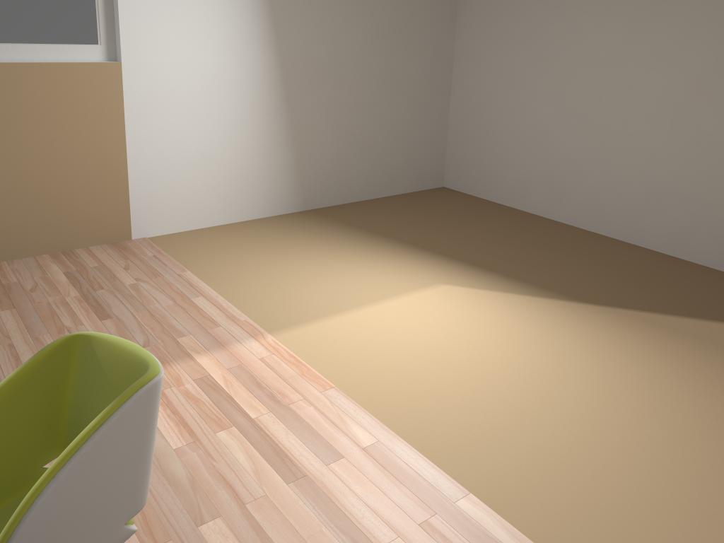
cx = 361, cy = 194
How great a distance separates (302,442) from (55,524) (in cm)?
131

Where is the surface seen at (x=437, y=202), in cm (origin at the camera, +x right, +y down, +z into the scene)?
(73, 8, 603)

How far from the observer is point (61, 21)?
4138 mm

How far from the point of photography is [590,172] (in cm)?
525

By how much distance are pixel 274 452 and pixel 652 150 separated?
3768 millimetres

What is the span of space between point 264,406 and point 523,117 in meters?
3.93

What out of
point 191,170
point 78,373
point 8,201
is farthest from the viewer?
point 191,170

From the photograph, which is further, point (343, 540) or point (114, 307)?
point (114, 307)

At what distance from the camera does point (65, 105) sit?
417cm

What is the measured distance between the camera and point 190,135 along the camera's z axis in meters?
4.76

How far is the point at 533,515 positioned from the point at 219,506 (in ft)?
3.53

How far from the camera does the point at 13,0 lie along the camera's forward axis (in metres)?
3.95

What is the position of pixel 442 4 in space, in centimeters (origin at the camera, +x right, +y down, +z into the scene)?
(78, -184, 604)

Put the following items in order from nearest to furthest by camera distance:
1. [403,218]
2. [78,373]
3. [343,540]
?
[78,373] → [343,540] → [403,218]

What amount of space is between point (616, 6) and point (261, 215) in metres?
3.33

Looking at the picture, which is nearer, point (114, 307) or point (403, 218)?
point (114, 307)

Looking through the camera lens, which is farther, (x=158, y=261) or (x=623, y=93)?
(x=623, y=93)

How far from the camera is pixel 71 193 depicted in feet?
14.2

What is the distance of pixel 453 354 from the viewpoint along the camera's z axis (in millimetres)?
3191

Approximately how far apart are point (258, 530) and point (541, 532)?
94cm

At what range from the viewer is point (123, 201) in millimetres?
4563

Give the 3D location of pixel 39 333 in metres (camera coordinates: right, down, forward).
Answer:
(-1.68, 0.72, 3.23)

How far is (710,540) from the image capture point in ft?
6.77
